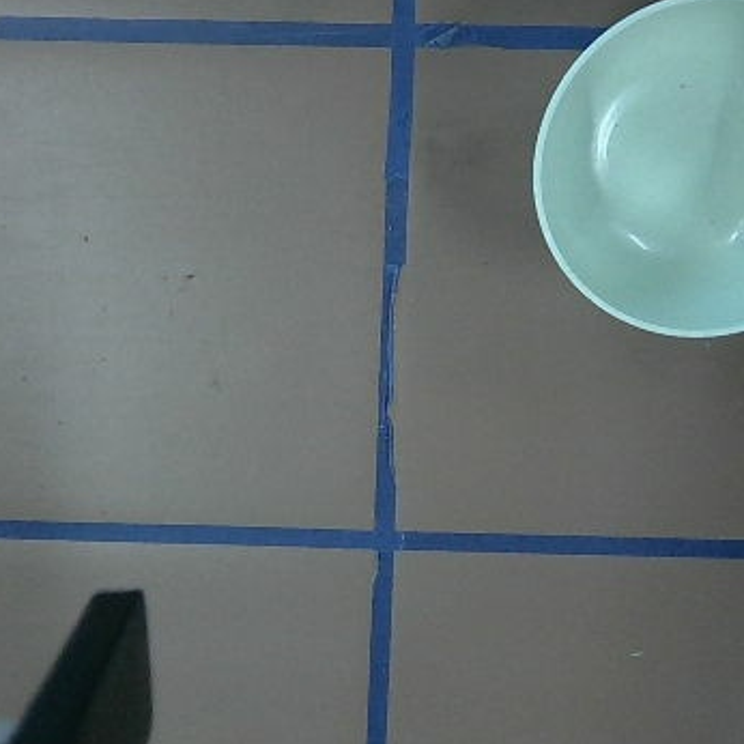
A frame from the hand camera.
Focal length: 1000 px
How much should the hand move up or down, in its own frame, to line up with the green bowl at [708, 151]? Measure in inches. Reply in plain English. Answer: Should be 2.8 in up.
How far must the end effector move forward until its tips are level with the green bowl? Measure in inches. Reply in plain English. Answer: Something like 11.1 in.
Is the green bowl left or right of the robot hand? Reply in plain English. Answer: The answer is right.
